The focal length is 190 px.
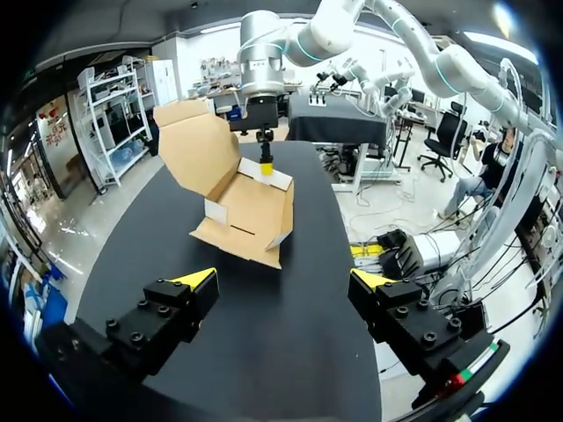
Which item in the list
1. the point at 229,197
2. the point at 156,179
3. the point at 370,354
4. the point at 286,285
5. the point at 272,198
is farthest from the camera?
the point at 156,179

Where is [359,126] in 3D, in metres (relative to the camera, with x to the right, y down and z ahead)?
(0.559, -0.588, 1.197)

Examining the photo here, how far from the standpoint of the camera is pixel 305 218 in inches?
17.16

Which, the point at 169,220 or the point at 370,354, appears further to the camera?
the point at 169,220

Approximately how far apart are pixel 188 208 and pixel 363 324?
0.500 metres

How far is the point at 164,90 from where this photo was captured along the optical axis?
9.450 feet

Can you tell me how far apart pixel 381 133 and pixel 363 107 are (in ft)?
1.620

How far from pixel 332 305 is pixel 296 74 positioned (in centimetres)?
480.5

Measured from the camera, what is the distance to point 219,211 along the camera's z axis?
28.7 cm

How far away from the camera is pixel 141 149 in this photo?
258.5 cm

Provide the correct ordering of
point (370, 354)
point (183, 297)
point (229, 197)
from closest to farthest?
point (183, 297) → point (370, 354) → point (229, 197)

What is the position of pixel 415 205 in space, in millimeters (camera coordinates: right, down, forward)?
(1393, -8, 1599)

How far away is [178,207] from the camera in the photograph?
478 millimetres

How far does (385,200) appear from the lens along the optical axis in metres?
1.657

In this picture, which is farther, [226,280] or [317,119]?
[317,119]

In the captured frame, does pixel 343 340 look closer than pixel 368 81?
Yes

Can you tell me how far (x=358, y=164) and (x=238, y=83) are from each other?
4.053 metres

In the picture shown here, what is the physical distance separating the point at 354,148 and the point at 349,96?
2589 mm

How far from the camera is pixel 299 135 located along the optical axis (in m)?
1.238

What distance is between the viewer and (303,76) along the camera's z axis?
12.188 feet

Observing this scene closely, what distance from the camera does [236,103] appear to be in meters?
3.912

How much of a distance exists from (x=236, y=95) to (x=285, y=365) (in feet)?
15.436

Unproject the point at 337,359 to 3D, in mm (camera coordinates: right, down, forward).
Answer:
(83, 235, 203)
